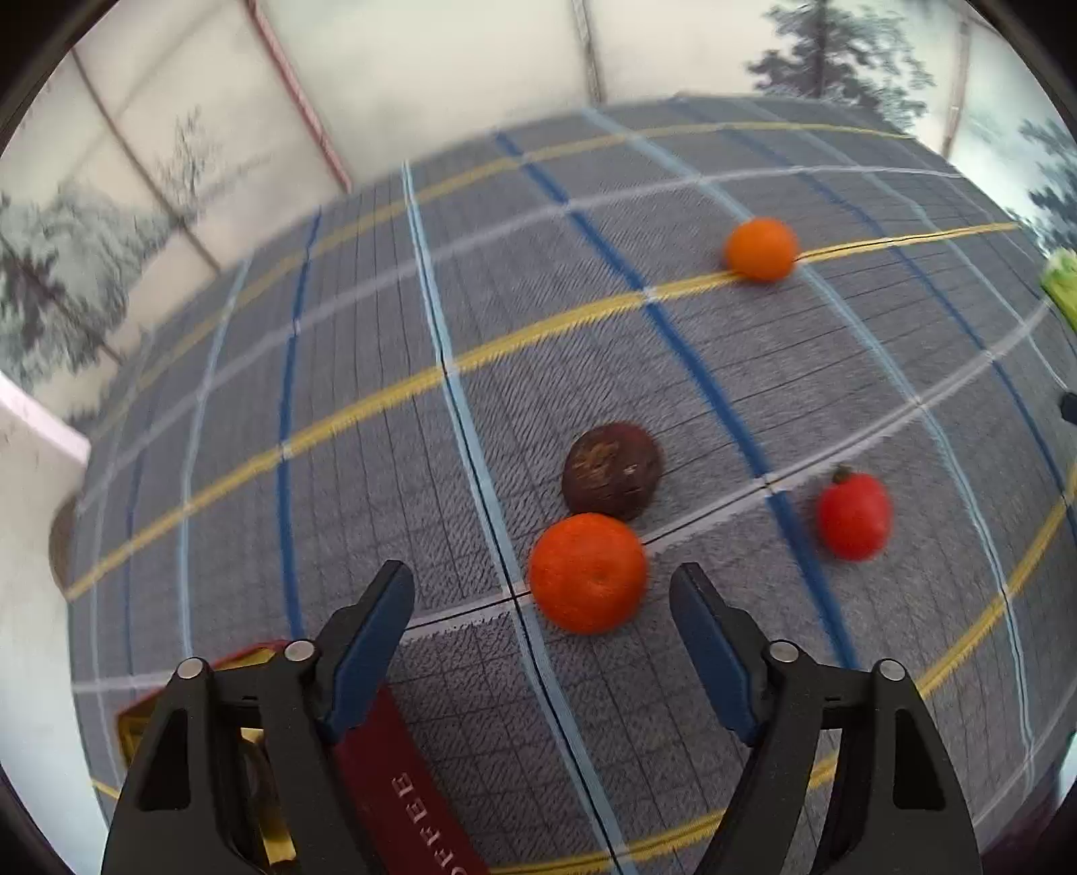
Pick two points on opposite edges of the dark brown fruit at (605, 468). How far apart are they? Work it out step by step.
Real size ≈ 3.3 cm
Opposite edges: (564, 463), (661, 476)
Apparent size = √((661 − 564)² + (476 − 463)²) = 98 px
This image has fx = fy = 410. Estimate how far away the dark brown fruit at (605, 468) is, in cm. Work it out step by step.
Depth = focal length × real size ÷ apparent size = 410 × 3.3 ÷ 98 = 13.8 cm
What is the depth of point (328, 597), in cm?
15.4
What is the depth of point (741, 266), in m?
0.177
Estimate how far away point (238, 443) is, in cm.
20.8
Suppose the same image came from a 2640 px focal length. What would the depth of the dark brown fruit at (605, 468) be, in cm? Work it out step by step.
Depth = focal length × real size ÷ apparent size = 2640 × 3.3 ÷ 98 = 88.9 cm
